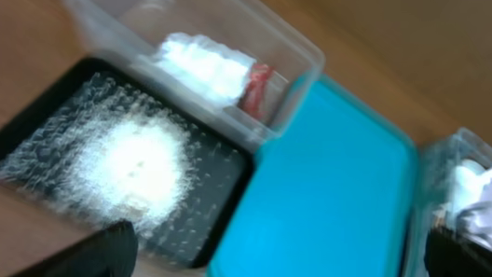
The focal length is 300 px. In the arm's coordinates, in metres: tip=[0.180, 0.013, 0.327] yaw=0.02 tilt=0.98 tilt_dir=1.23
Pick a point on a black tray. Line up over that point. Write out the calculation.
Black tray: pixel (224, 166)
Spot straight below the gripper: (151, 259)
Gap right in the picture ≈ 0.080 m
Gap up in the picture ≈ 0.131 m
Picture right, in the arm's axes = (cos(yaw), sin(yaw)) = (cos(0.02), sin(0.02)) = (1.000, 0.020)
Picture up, in the arm's axes = (-sin(yaw), cos(yaw)) = (-0.020, 1.000)
Move = gap right × picture right + gap up × picture up = 0.080 × (1.000, 0.020) + 0.131 × (-0.020, 1.000) = (0.077, 0.133) m
Target = tip + move = (0.180, 0.013) + (0.077, 0.133) = (0.257, 0.146) m
Distance to move = √(0.077² + 0.133²) = 0.154 m
Lined up to begin with (within 0.02 m)? 0.154 ≥ 0.02, so no
